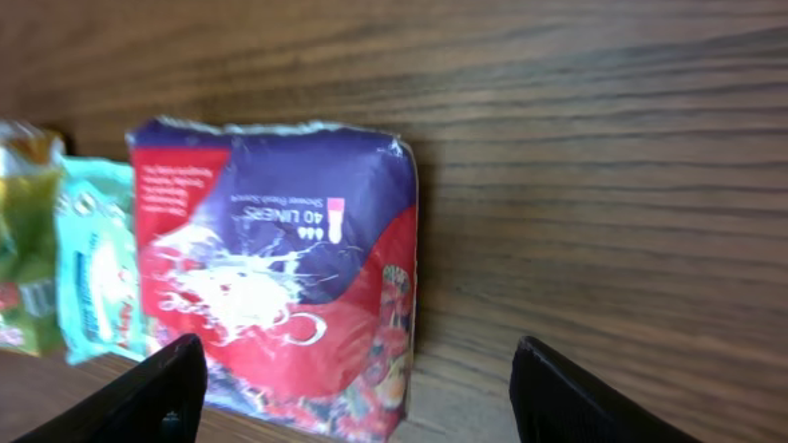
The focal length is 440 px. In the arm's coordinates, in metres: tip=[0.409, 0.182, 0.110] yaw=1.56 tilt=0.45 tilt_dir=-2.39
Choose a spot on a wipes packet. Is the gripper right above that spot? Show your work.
Wipes packet: pixel (96, 268)
Where the gripper would land: (434, 249)
Error right in the image ≈ -0.183 m
Error up in the image ≈ -0.020 m
Image right, in the arm's axes = (cos(yaw), sin(yaw)) = (cos(1.56), sin(1.56)) = (0.011, 1.000)
Image up, in the arm's axes = (-sin(yaw), cos(yaw)) = (-1.000, 0.011)
Move = error right × image right + error up × image up = -0.183 × (0.011, 1.000) + (-0.020) × (-1.000, 0.011) = (0.018, -0.183) m
Target = tip + move = (0.409, 0.182) + (0.018, -0.183) = (0.427, -0.001) m
Length of the move = √(0.018² + (-0.183)²) = 0.184 m
Lined up (within 0.02 m)? 0.184 ≥ 0.02, so no
